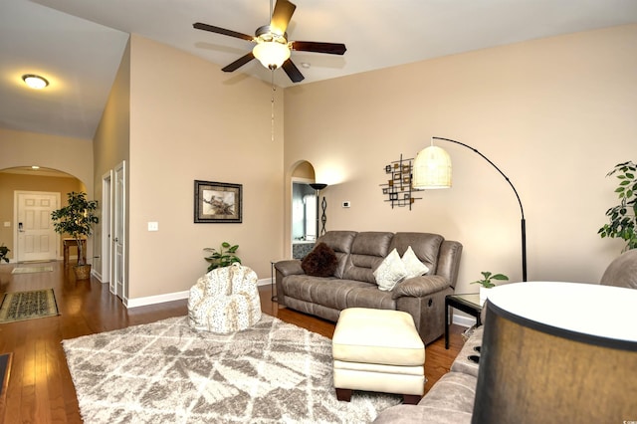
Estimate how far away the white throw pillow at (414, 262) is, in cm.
356.2
